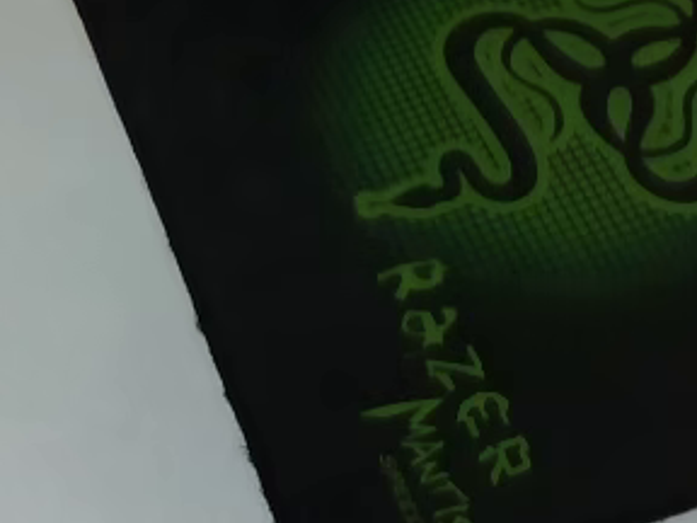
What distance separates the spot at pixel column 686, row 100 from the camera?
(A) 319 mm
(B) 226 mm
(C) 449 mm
C
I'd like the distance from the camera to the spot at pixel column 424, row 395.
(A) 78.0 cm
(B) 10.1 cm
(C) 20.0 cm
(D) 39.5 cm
D
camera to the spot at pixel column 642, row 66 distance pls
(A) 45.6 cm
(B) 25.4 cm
A
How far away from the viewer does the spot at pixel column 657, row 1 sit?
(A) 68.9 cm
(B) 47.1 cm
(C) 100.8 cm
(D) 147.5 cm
B
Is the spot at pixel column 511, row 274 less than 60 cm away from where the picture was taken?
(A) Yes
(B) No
A
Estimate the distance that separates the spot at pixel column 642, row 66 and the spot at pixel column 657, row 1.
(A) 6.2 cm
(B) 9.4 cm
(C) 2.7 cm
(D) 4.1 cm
C
